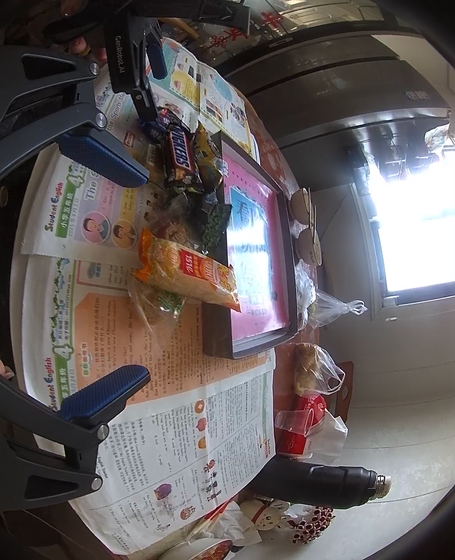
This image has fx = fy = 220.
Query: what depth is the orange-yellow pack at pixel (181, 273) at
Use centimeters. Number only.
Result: 15.4
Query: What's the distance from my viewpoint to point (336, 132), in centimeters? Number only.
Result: 70.6
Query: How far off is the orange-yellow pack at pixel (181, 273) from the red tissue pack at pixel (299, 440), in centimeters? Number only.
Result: 49.8
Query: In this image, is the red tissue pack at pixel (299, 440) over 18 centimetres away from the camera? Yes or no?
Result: yes
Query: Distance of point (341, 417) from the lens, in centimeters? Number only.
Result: 90.3
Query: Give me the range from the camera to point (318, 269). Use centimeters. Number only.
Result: 129.9
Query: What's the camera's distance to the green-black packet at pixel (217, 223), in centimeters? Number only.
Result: 19.9
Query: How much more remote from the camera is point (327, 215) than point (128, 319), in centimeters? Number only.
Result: 110.0
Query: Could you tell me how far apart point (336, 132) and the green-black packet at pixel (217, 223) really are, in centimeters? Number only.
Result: 100.3
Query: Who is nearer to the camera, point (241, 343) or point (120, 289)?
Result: point (120, 289)
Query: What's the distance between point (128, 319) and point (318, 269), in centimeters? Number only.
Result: 137.7
